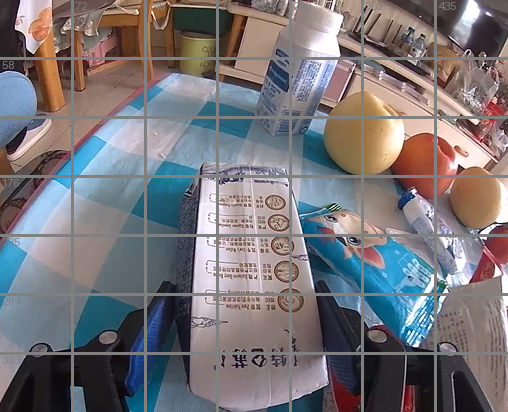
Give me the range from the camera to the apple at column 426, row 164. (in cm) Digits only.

21.7

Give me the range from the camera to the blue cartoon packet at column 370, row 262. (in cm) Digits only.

12.9

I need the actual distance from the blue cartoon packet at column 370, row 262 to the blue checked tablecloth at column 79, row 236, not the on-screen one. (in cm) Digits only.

17.7

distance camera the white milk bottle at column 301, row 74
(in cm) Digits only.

19.7

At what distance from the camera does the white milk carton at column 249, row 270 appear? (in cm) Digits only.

11.0

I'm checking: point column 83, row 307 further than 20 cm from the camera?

no

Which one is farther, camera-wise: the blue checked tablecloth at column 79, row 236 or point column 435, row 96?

point column 435, row 96

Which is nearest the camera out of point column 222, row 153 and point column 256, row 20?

point column 222, row 153

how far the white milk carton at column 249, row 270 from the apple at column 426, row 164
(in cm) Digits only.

22.0

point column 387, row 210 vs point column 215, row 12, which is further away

point column 215, row 12

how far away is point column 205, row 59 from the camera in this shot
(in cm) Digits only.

117.8

